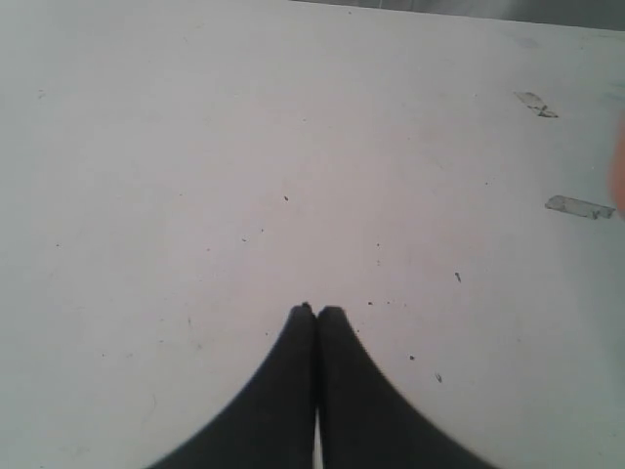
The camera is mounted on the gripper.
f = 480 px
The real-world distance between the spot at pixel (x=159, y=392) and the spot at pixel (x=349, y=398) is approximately eighteen centimetres.
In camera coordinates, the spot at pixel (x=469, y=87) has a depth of fifty-three centimetres.
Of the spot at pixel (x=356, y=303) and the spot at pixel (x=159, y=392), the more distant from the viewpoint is the spot at pixel (x=356, y=303).
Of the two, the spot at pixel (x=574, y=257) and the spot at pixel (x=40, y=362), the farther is the spot at pixel (x=574, y=257).
